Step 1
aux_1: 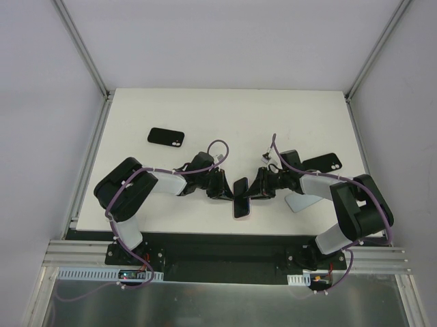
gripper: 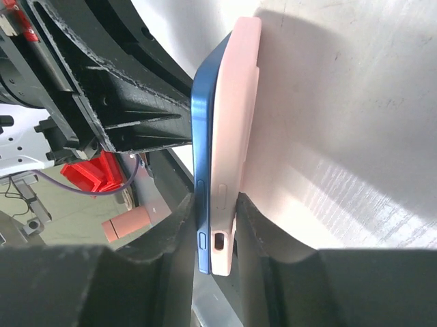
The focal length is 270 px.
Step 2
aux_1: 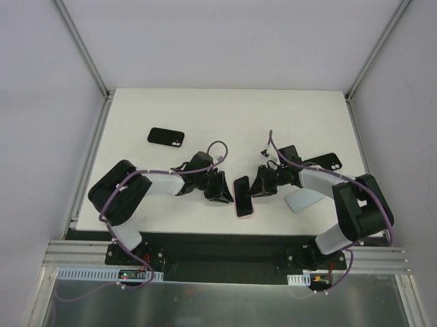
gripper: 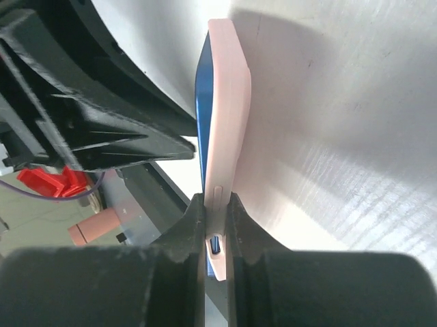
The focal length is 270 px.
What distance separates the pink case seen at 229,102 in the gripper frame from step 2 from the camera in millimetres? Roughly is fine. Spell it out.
ninety millimetres
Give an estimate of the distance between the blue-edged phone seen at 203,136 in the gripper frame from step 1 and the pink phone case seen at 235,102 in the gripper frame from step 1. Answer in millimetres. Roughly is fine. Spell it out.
twenty-one millimetres
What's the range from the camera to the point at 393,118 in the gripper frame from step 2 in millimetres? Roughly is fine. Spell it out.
one hundred three millimetres
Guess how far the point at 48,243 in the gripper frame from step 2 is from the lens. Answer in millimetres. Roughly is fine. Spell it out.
two thousand five hundred sixty-nine millimetres
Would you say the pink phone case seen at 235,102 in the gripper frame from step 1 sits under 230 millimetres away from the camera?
yes
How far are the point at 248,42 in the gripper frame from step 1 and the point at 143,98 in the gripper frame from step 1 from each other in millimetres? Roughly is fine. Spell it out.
seventy-six millimetres
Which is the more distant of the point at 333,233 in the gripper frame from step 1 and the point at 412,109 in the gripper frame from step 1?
the point at 333,233 in the gripper frame from step 1
